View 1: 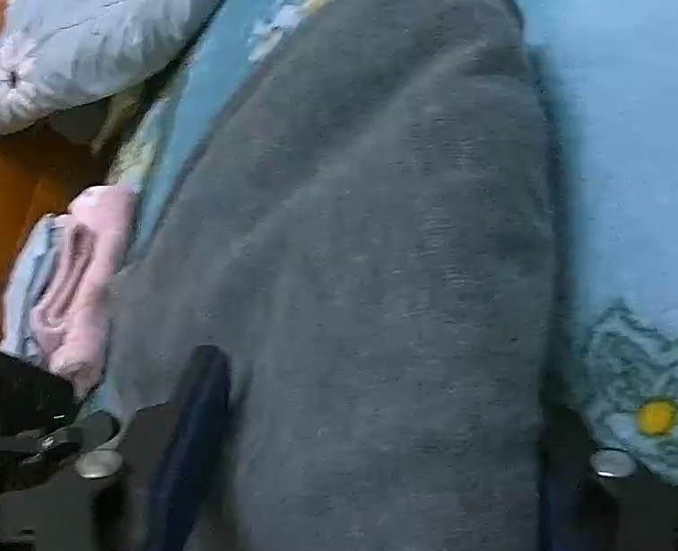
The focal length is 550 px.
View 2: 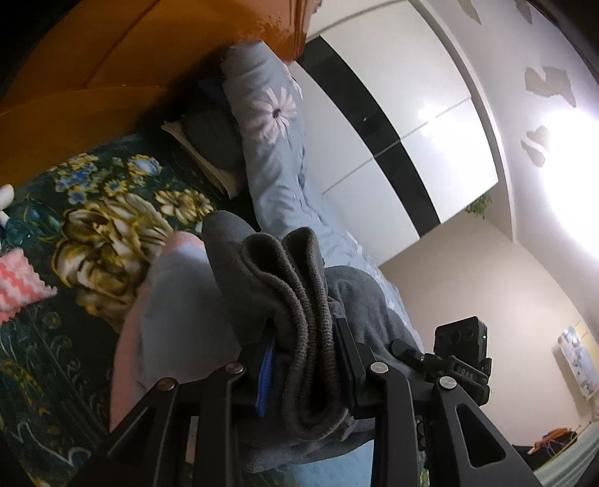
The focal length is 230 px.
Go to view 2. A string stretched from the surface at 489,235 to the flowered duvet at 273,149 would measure 370.8 cm.
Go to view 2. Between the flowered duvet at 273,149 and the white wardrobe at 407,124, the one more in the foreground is the flowered duvet.
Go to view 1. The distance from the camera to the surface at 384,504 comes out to 8.4 cm.
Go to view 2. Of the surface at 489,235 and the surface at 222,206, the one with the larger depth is the surface at 489,235.
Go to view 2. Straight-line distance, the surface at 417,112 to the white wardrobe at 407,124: 15.0 cm.
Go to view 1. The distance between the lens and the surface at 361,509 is 8.6 cm.
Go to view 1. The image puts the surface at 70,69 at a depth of 74.5 cm.
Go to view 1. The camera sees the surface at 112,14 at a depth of 71.2 cm.
